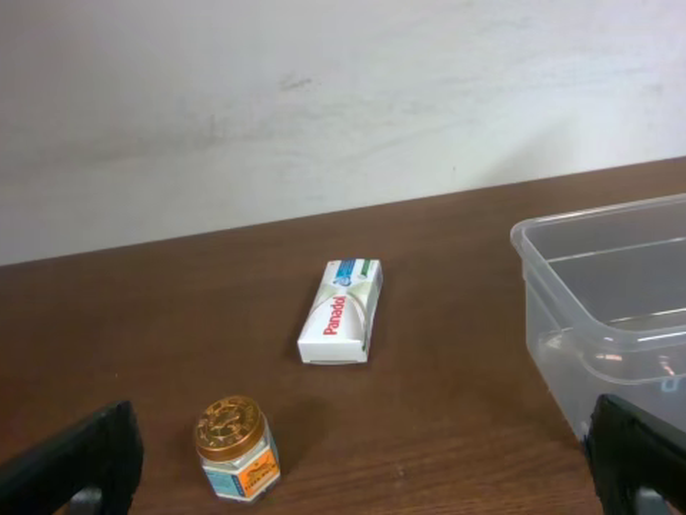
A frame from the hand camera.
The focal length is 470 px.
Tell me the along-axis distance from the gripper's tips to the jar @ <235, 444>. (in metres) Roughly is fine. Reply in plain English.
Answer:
To be level with the jar @ <235, 444>, the gripper must still advance 0.11 metres.
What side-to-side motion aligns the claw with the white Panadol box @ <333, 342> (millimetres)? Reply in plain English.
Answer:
For the fingers to line up with the white Panadol box @ <333, 342>, the hand should shift 26 millimetres to the left.
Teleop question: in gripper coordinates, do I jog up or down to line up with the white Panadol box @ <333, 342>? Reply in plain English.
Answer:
For pointing at the white Panadol box @ <333, 342>, the required vertical shift in the tool frame is down.
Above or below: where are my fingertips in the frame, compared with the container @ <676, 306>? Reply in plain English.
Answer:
In the frame, the fingertips are below the container @ <676, 306>.
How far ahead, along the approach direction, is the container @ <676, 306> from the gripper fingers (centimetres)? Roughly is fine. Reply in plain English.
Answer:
The approach-axis offset between the TCP and the container @ <676, 306> is 23 centimetres.
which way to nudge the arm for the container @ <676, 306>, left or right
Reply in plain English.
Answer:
To reach the container @ <676, 306>, the hand has to go right.
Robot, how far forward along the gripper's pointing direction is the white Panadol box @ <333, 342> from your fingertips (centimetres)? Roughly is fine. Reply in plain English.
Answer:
To be level with the white Panadol box @ <333, 342>, the gripper must still advance 22 centimetres.
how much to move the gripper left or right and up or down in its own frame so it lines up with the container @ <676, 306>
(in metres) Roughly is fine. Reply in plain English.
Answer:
Aligning the claw with the container @ <676, 306> in the end effector's frame takes 0.23 metres to the right and 0.11 metres down.
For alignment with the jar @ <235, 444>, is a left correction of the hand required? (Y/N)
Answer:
Y
